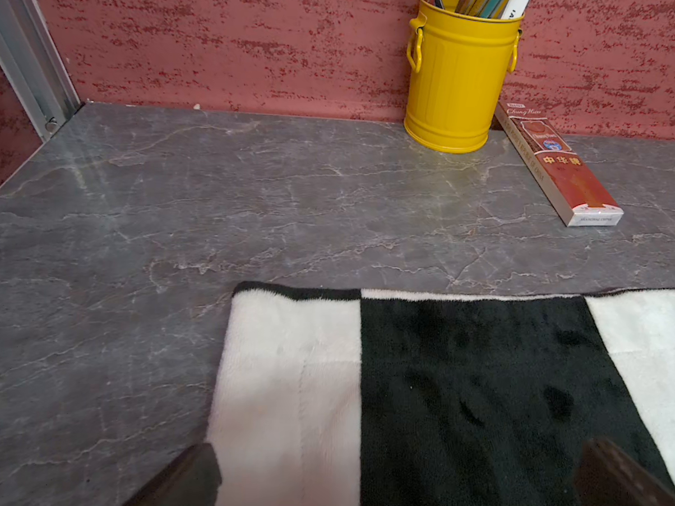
<question>Range to the point at (81,333), in centimetres? Leave out the unit.</question>
<answer>23.6</answer>
<question>Answer this for the image: the point at (74,298) closer to the camera than the point at (536,357)? Write 1 for yes and 0 for no.</question>
<answer>0</answer>
<question>What's the depth of the point at (10,137) in this frame, in centimetres? Leave out the unit.</question>
<answer>40.9</answer>
<question>Is the point at (578,166) nearer to the point the photo was taken from than the point at (46,135)? Write 1 for yes and 0 for no.</question>
<answer>1</answer>
<question>Please report the distance between the lens and the point at (490,36). Use centimetres. Leave out the unit.</question>
<answer>29.2</answer>
